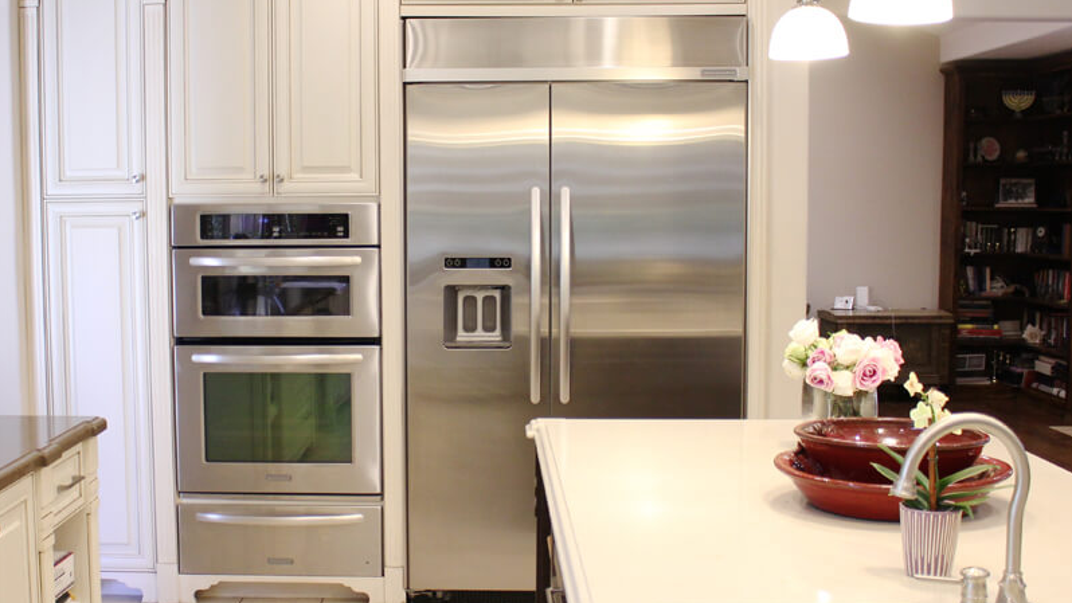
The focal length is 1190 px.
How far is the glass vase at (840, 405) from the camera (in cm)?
251.2
